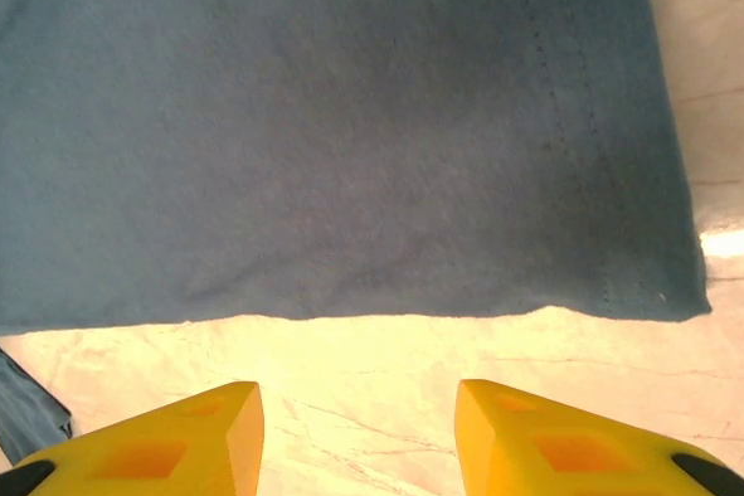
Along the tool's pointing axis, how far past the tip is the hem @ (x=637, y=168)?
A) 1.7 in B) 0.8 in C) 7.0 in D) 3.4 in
B)
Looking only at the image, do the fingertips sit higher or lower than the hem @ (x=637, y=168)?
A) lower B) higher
A)
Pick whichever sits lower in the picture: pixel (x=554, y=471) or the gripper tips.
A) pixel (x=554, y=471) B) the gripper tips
A)
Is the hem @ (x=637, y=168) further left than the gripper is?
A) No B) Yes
A)
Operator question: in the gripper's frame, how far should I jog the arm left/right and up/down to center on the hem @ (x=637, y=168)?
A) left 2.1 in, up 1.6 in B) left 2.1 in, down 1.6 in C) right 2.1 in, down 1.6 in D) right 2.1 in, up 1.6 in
D)
